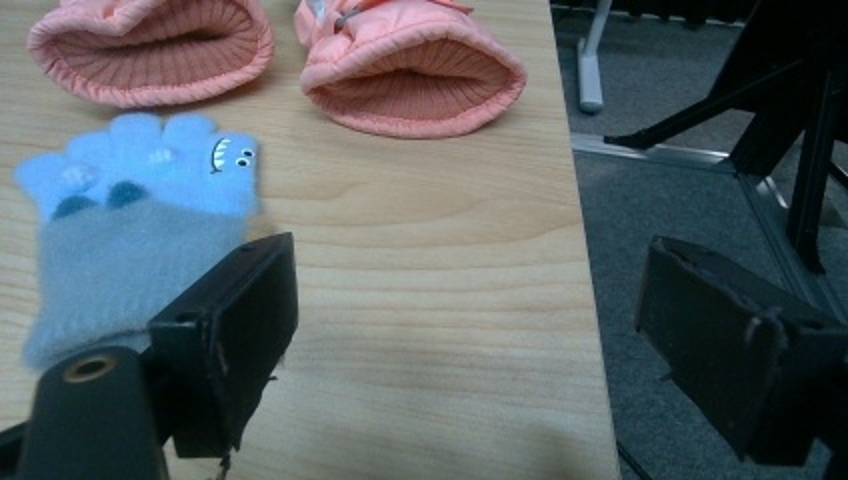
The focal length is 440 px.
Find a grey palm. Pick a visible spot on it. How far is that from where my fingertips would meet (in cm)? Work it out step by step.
Where the fingertips would meet: at (457, 265), depth ~ 11.2 cm
Grey palm: at (133, 273), depth ~ 12.7 cm
Forward = object depth - fingertip depth = 12.7 - 11.2 = 1.5 cm
Right of the fingertips ~ -9.4 cm
Down from the fingertips ~ 0.3 cm
Total distance = sqrt(forward**2 + right**2 + down**2) = sqrt(1.5**2 + (-9.4)**2 + 0.3**2) = 9.5 cm
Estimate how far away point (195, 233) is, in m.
0.142
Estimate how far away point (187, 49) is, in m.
0.209
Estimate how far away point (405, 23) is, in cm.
17.7
